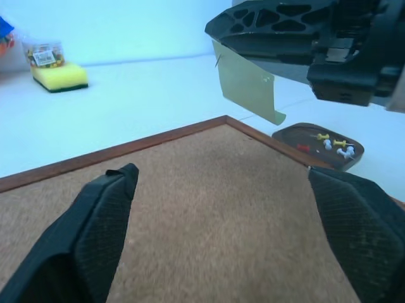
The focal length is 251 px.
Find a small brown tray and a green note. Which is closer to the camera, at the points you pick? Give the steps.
Small brown tray: pixel (291, 134), depth ≈ 31.2 cm
Green note: pixel (246, 82), depth ≈ 16.2 cm
Compare the depths: 16.2 < 31.2
Answer: green note
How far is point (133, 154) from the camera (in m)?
0.246
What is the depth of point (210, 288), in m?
0.135
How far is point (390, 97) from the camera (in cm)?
10.6
